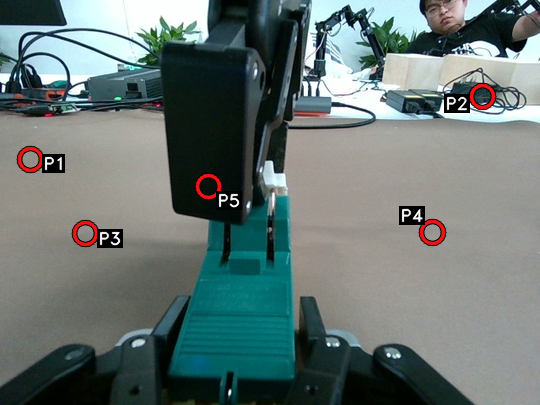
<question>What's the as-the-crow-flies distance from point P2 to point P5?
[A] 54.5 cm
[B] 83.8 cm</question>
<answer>[B] 83.8 cm</answer>
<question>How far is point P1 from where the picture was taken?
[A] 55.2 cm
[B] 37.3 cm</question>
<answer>[B] 37.3 cm</answer>
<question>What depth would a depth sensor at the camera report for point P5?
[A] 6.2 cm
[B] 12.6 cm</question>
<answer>[B] 12.6 cm</answer>
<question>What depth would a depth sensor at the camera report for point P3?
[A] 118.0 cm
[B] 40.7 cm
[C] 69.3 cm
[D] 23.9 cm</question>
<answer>[D] 23.9 cm</answer>
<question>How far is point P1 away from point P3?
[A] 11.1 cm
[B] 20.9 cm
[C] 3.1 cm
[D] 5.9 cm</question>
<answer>[B] 20.9 cm</answer>
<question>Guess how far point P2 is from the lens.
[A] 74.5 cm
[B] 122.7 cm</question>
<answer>[A] 74.5 cm</answer>
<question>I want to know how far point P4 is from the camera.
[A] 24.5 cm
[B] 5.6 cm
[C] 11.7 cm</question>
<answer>[A] 24.5 cm</answer>
